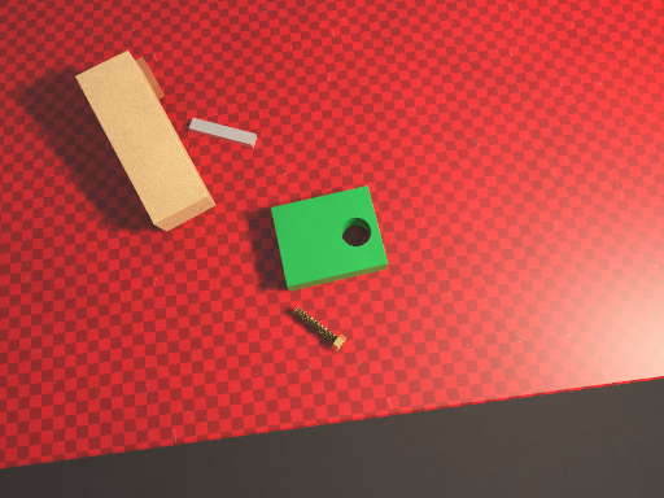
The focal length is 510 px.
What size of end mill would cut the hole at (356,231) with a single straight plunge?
2.6 cm
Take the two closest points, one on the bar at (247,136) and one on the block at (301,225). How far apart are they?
7.1 cm
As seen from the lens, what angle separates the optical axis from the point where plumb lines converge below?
14°
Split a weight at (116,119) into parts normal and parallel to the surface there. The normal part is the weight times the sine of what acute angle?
81°
